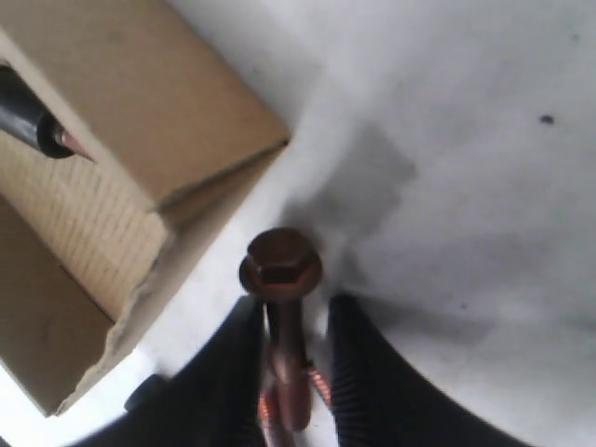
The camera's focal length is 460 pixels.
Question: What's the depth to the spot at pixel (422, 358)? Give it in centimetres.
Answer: Maybe 10.9 cm.

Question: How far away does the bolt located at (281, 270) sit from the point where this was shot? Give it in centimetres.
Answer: Approximately 10.3 cm.

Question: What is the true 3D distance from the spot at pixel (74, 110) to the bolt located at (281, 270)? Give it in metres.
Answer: Roughly 0.053 m.

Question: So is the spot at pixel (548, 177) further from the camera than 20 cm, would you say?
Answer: no

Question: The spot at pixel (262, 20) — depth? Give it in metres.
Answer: That's 0.094 m.

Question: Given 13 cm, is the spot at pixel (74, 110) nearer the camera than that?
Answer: yes

